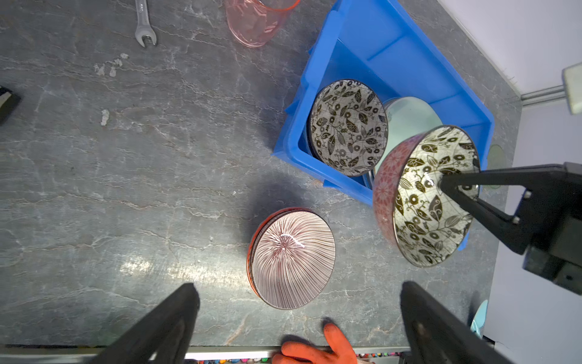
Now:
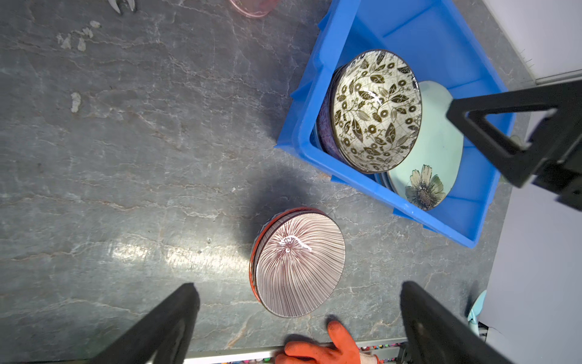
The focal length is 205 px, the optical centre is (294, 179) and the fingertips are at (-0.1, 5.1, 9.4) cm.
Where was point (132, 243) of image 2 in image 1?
[144, 239]
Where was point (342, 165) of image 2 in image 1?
[328, 167]
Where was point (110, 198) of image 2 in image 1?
[128, 198]
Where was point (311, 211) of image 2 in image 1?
[303, 209]
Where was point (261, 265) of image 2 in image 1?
[258, 260]
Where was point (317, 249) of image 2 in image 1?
[310, 249]
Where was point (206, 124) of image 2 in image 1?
[212, 135]
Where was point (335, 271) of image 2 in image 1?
[326, 268]
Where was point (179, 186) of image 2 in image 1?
[186, 189]
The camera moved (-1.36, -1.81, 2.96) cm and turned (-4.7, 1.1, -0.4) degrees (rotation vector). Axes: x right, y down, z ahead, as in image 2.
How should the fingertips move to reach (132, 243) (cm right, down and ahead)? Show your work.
Match in image 1: (144, 239)
Lens distortion: small
Without the rotation = (144, 239) rotated by (4.7, -1.1, 0.4) degrees = (141, 221)
Parallax in y = 221 - 243 = -22 px
Pixels from centre = 221 - 179 = 42 px
Depth = (focal length × move down - pixels from centre × move ahead) / parallax = (205 × (-1.81) - 42 × 2.96) / (-22) = (-371.05 - 124.32) / (-22) = -495.37 / (-22) = 22.5 cm
Right of the camera ≈ -17.8 cm
Down from the camera ≈ 6.6 cm
From the fingertips = (right, down, depth) - fingertips = (-17.8, 6.6, 22.5) - (-0.1, 5.1, 9.4) = (-17.7, 1.5, 13.1) cm
Between the fingers? no
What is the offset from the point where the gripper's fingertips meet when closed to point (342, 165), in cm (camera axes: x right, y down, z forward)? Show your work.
Match in image 1: (328, 167)
Lens distortion: small
Without the rotation = (328, 167) rotated by (4.7, -1.1, 0.4) degrees = (324, 150)
Parallax in x = 324 - 342 = -18 px
Pixels from centre = 324 - 294 = 30 px
Depth = (focal length × move right - pixels from centre × move ahead) / parallax = (205 × (-1.36) - 30 × 2.96) / (-18) = (-278.8 - 88.8) / (-18) = -367.6 / (-18) = 20.4 cm
Right of the camera = (x - centre x) × depth / focal length = (342 - 294) × 20.4 / 205 = 4.8 cm
Down from the camera = (y - centre y) × depth / focal length = (165 - 179) × 20.4 / 205 = -1.4 cm
From the fingertips = (right, down, depth) - fingertips = (4.8, -1.4, 20.4) - (-0.1, 5.1, 9.4) = (4.9, -6.5, 11.0) cm
Between the fingers? no
